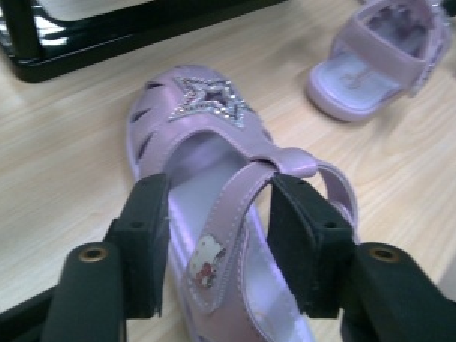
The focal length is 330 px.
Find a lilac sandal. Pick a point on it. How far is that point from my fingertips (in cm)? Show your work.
Where the fingertips would meet: pixel (217, 201), depth: about 11.4 cm
Lilac sandal: pixel (390, 45), depth: about 19.3 cm
Forward = object depth - fingertip depth = 19.3 - 11.4 = 7.9 cm
Right of the fingertips: about 11.1 cm
Down from the fingertips: about -8.8 cm
Total distance = sqrt(forward^2 + right^2 + down^2) = sqrt(7.9^2 + 11.1^2 + (-8.8)^2) = 16.2 cm
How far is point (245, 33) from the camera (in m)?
0.267
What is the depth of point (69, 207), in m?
0.163
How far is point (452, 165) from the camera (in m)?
0.242
